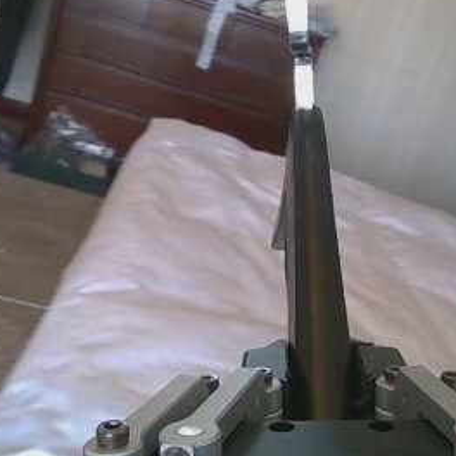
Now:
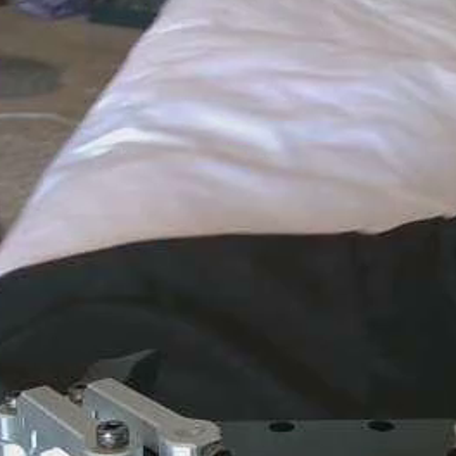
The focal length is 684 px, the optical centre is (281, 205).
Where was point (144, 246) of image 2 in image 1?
out of view
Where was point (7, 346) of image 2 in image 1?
out of view
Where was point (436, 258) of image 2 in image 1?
out of view
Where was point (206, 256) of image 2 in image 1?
out of view
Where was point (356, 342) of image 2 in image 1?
out of view
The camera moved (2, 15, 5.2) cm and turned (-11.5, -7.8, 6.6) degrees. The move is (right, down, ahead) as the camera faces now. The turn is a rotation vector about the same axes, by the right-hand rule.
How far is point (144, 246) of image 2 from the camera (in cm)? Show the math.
Match in image 1: out of view, so can't triangulate
Estimated depth ≈ 34.3 cm
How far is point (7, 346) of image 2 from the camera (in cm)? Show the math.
Match in image 1: out of view, so can't triangulate
Estimated depth ≈ 27.8 cm
